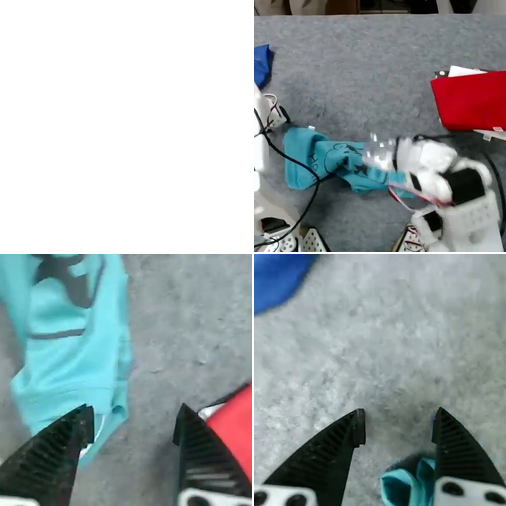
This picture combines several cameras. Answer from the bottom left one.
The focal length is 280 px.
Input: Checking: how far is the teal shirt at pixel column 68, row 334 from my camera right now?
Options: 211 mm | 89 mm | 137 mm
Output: 211 mm
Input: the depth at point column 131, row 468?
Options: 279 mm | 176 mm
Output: 279 mm
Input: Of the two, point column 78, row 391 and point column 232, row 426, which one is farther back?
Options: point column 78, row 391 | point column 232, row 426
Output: point column 232, row 426
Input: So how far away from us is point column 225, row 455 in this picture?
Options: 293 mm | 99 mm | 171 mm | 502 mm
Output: 99 mm
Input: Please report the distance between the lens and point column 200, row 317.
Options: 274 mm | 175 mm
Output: 274 mm
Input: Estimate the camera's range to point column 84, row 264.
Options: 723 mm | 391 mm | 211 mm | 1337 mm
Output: 211 mm
